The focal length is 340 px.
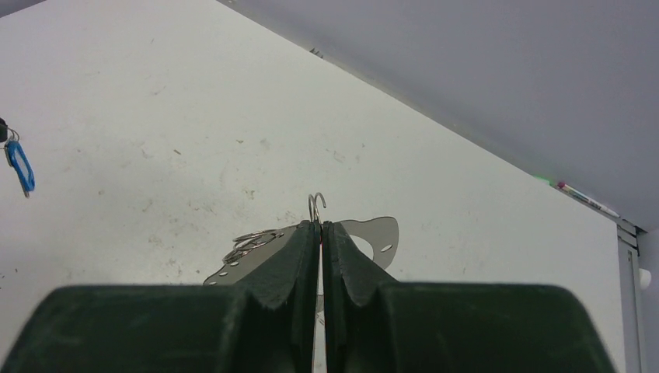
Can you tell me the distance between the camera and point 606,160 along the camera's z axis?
1.998 feet

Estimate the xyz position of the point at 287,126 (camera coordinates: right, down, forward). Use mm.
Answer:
(-67, -101, 570)

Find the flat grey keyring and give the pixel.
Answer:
(381, 234)

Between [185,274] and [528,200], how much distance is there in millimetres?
584

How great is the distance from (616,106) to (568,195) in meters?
0.196

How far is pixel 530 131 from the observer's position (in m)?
0.640

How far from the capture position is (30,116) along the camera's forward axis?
0.464 metres

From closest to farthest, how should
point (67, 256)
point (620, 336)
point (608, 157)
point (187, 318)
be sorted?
point (187, 318), point (67, 256), point (620, 336), point (608, 157)

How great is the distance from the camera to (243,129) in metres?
0.544

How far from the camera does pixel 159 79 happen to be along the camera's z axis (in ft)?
1.833

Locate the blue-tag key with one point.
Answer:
(19,165)

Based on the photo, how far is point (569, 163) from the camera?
2.121ft

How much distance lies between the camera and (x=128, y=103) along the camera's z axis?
51.7 centimetres

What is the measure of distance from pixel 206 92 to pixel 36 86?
23.8 cm

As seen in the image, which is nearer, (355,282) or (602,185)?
(355,282)

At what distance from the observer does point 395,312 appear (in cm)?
3.7

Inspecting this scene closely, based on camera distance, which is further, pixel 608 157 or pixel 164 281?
pixel 608 157

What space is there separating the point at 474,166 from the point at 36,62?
0.751 meters

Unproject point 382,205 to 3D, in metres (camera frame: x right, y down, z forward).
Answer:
(0.087, 0.030, 0.528)
